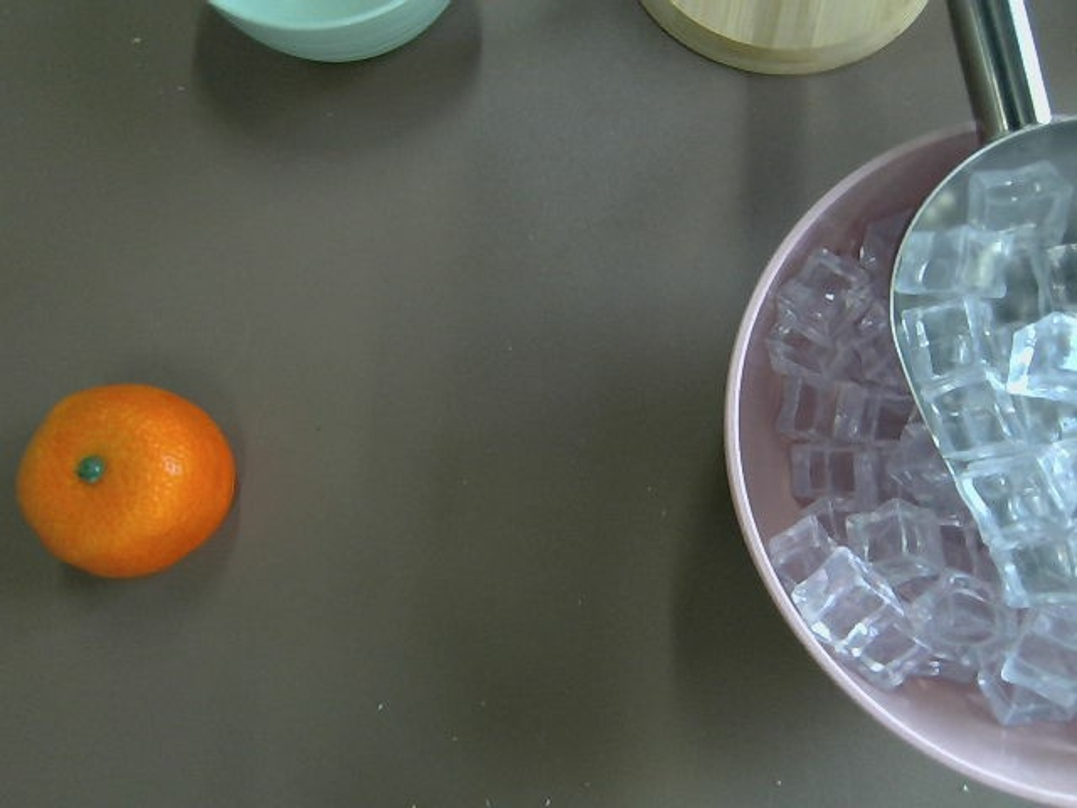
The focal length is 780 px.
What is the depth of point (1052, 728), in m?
0.240
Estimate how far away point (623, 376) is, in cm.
33.2
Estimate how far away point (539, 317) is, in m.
0.338
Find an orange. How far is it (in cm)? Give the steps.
Position in the image: (125, 483)
Opposite edges: (82, 568), (170, 392)
Size in the image = √((170 − 82)² + (568 − 392)²) = 197 px
True size ≈ 7.1 cm
Depth = focal length × true size / size in the image = 780 × 7.1 / 197 = 28.1 cm
